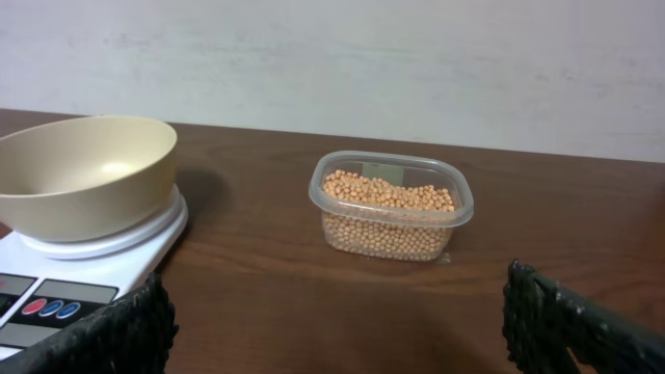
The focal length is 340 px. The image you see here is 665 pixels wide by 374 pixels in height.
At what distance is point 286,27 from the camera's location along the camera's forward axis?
0.534 metres

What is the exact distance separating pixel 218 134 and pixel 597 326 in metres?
0.604

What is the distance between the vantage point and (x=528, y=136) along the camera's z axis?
1.940 ft

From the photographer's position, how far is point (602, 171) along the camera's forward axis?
55.1 centimetres

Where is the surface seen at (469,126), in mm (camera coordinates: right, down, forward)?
(245, -104, 591)

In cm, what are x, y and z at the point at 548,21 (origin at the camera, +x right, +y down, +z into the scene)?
(32.7, -24.5, 49.9)

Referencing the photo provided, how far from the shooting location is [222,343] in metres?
0.261

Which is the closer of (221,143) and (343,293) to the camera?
(343,293)

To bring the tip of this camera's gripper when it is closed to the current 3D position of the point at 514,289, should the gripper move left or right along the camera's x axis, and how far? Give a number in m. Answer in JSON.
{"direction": "right", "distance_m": 0.048}

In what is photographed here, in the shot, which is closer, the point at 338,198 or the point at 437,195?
the point at 338,198

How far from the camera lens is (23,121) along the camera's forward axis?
61.3 centimetres

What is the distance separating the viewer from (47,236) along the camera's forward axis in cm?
26.7

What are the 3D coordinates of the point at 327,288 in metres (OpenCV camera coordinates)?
(-0.001, 0.095, 0.312)

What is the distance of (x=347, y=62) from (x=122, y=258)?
0.427 metres

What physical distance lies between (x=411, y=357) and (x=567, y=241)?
260 millimetres

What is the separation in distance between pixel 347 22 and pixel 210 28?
0.223 metres

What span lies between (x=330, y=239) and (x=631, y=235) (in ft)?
1.214

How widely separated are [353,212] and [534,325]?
0.745 ft

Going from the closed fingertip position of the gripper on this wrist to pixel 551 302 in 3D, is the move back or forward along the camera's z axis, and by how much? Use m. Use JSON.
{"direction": "back", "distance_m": 0.022}

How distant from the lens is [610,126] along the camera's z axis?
1.870 feet

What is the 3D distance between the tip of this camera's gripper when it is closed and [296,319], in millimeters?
204

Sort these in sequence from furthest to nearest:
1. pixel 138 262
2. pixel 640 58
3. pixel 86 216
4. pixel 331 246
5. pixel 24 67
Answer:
1. pixel 24 67
2. pixel 640 58
3. pixel 331 246
4. pixel 138 262
5. pixel 86 216

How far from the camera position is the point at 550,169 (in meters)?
0.545

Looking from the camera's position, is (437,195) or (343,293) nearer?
(343,293)

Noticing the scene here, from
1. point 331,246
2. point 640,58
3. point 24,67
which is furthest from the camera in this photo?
point 24,67

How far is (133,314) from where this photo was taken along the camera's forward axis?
81mm

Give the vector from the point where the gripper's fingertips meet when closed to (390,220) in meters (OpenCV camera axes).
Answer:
(0.054, -0.004, 0.202)
